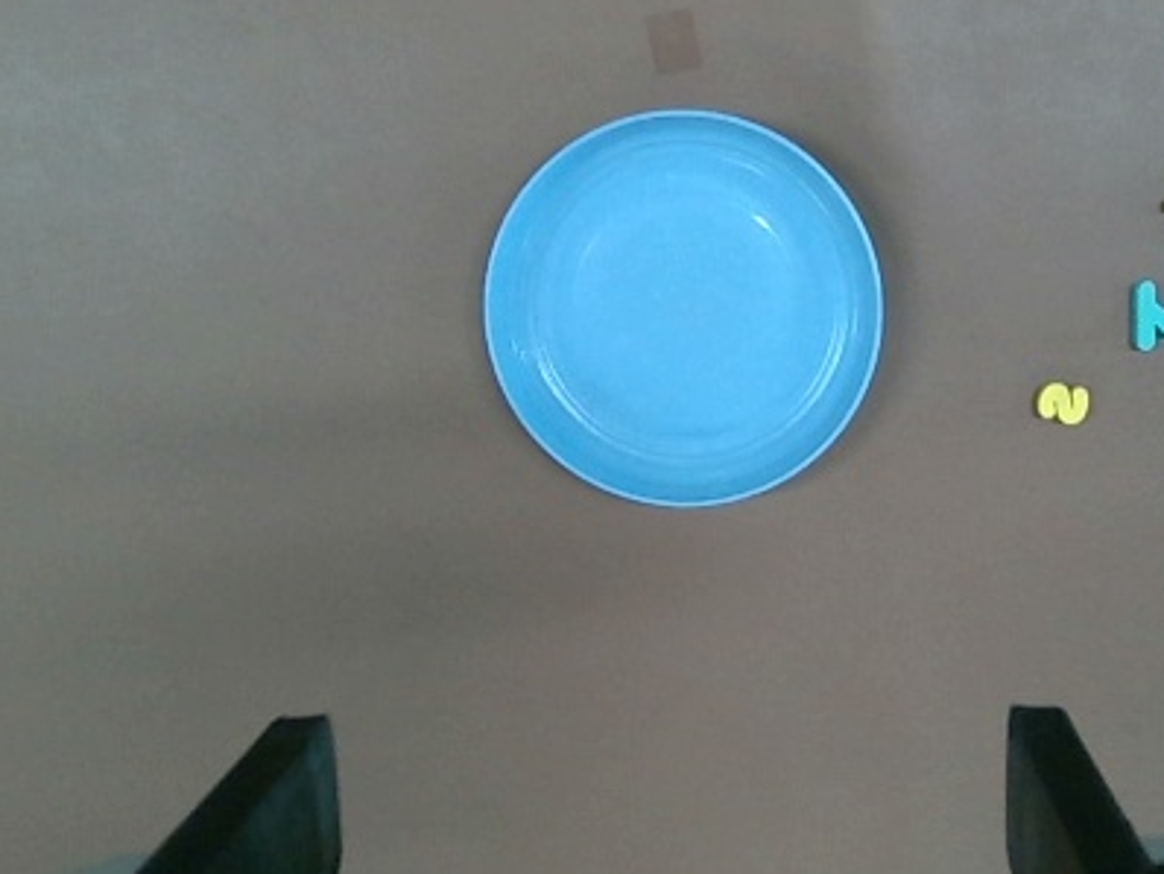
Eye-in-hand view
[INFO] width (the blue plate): 19.9 centimetres.
